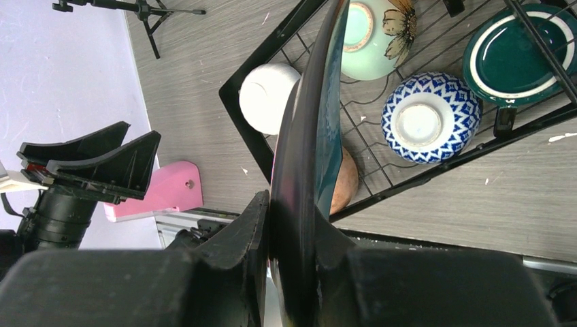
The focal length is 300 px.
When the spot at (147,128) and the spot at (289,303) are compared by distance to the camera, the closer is the spot at (289,303).
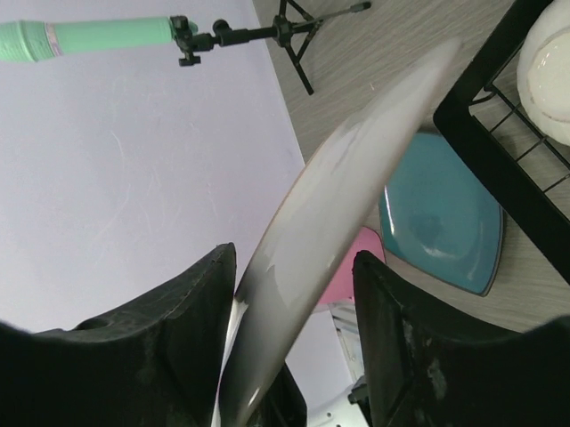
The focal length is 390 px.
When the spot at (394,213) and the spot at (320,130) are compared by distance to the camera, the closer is the spot at (394,213).
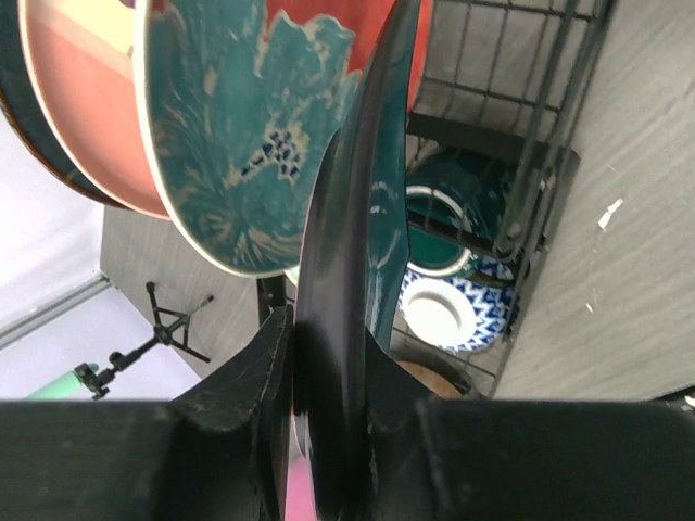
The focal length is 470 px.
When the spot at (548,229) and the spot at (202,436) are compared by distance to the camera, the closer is the spot at (202,436).
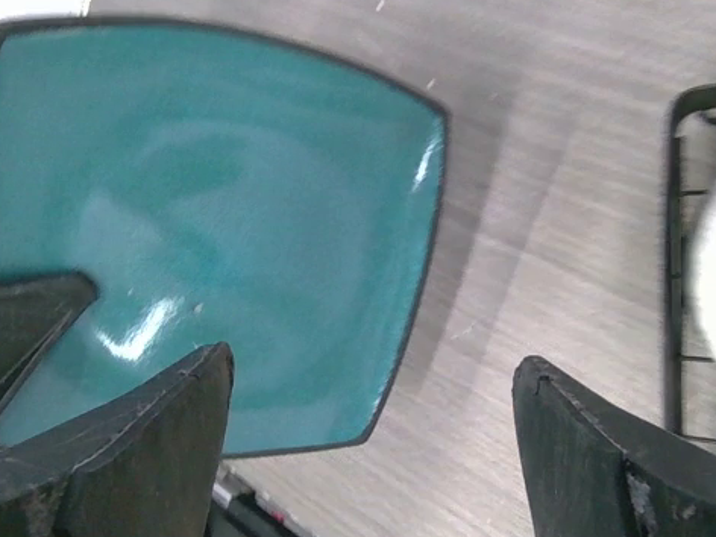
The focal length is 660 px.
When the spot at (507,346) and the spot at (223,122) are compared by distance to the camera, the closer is the spot at (223,122).
